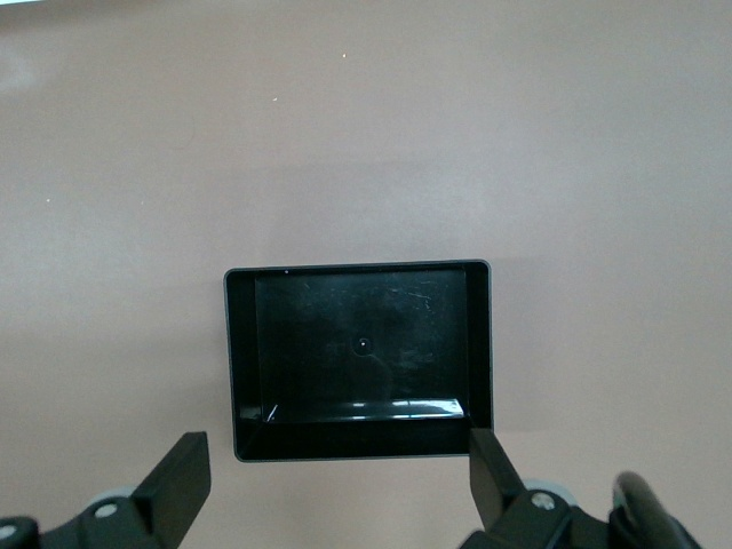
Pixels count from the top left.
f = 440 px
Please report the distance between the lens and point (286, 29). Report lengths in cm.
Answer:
61.2 centimetres.
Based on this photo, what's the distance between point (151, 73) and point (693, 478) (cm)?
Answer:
97.1 centimetres.
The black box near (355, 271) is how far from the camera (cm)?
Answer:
60.7 centimetres.
